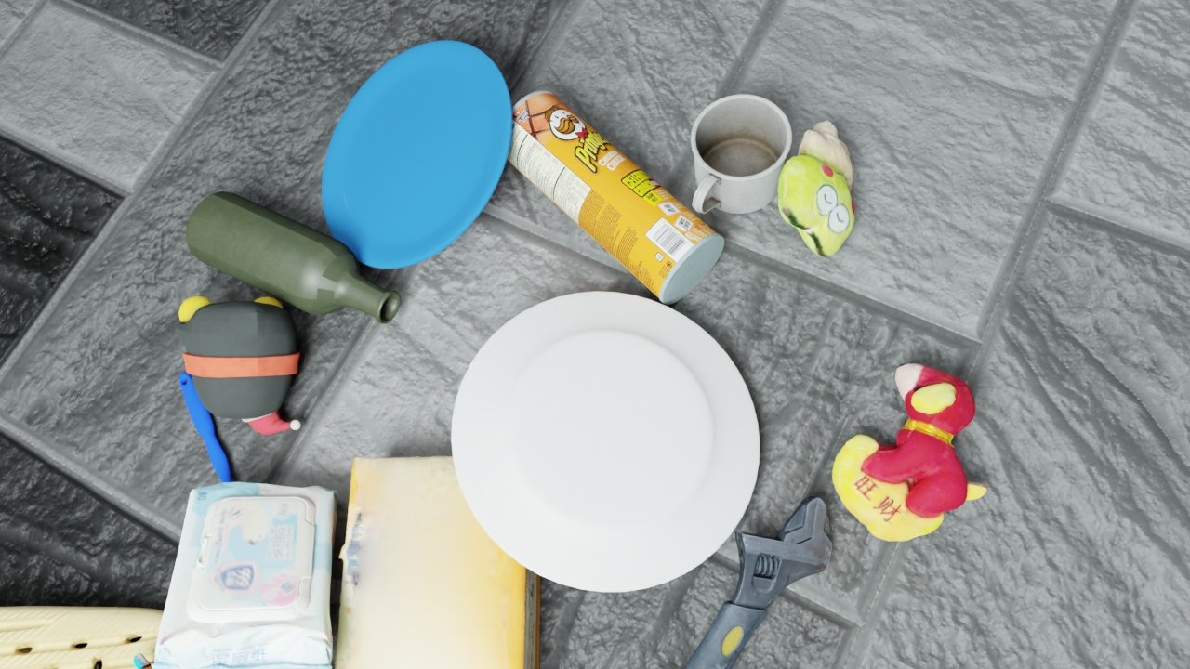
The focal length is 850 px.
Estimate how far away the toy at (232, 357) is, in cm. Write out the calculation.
Edges: (263, 297), (263, 435)
Physical size across the view ≈ 12.0 cm
Apparent size = 435 - 297 = 138 px
Depth = focal length × physical size / apparent size = 850 × 12.0 / 138 = 73.9 cm
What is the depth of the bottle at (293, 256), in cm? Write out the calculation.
Edges: (191, 213), (396, 313)
Physical size across the view ≈ 20.8 cm
Apparent size = √((396 - 191)² + (313 - 213)²) = 228 px
Depth = focal length × physical size / apparent size = 850 × 20.8 / 228 = 77.5 cm
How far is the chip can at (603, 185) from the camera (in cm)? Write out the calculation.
Edges: (513, 106), (703, 279)
Physical size across the view ≈ 22.7 cm
Apparent size = √((703 - 513)² + (279 - 106)²) = 257 px
Depth = focal length × physical size / apparent size = 850 × 22.7 / 257 = 75.1 cm
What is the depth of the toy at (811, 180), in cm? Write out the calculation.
Edges: (816, 123), (823, 257)
Physical size across the view ≈ 11.4 cm
Apparent size = √((823 - 816)² + (257 - 123)²) = 134 px
Depth = focal length × physical size / apparent size = 850 × 11.4 / 134 = 72.3 cm
